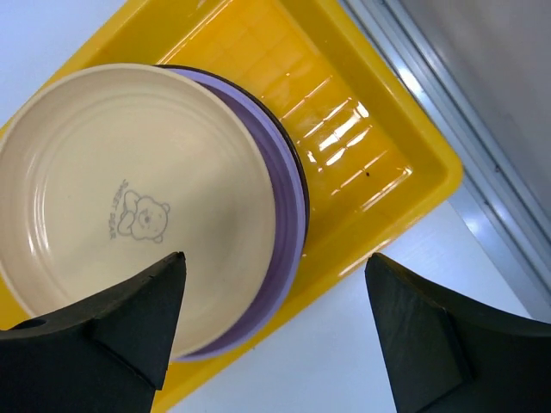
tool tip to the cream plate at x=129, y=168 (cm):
13.4
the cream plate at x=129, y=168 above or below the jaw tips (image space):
above
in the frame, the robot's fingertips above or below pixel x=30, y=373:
above
